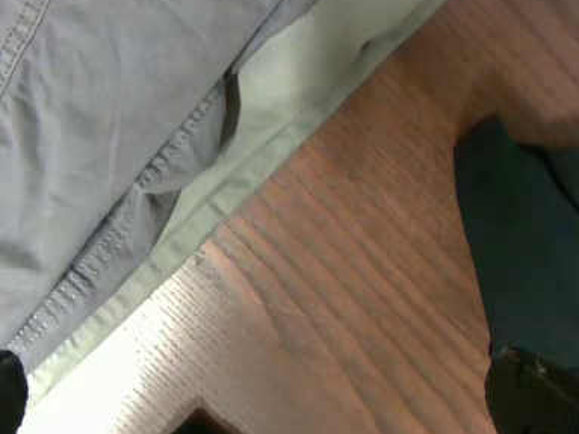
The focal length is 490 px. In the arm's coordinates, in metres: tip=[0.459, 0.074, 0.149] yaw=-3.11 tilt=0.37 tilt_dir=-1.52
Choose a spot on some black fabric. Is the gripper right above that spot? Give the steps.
Black fabric: pixel (541, 201)
Spot straight below the gripper: (258, 240)
Offset right in the image ≈ 0.142 m
Offset up in the image ≈ 0.022 m
Image right, in the arm's axes = (cos(yaw), sin(yaw)) = (cos(-3.11), sin(-3.11)) = (-1.000, -0.032)
Image up, in the arm's axes = (-sin(yaw), cos(yaw)) = (0.032, -1.000)
Move = offset right × image right + offset up × image up = 0.142 × (-1.000, -0.032) + 0.022 × (0.032, -1.000) = (-0.141, -0.027) m
Goal = tip + move = (0.459, 0.074) + (-0.141, -0.027) = (0.318, 0.047) m
Distance to move = √((-0.141)² + (-0.027)²) = 0.144 m
Lined up (within 0.02 m)? 0.144 ≥ 0.02, so no
